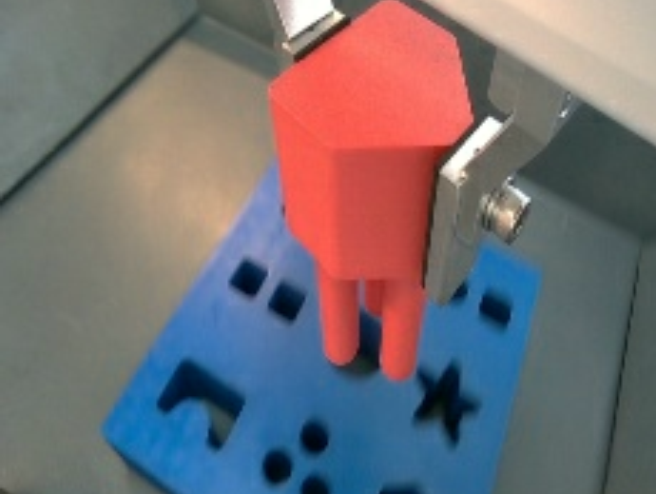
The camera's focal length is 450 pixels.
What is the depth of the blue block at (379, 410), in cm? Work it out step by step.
Physical span ≈ 22.4 cm
Edges: (195, 288), (492, 485)
Span in the image = √((492 − 195)² + (485 − 288)²) = 356 px
Distance = focal length × physical span ÷ span in the image = 450 × 22.4 ÷ 356 = 28.3 cm
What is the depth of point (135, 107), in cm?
46.7
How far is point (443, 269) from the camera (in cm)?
12.2
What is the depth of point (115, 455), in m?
0.32
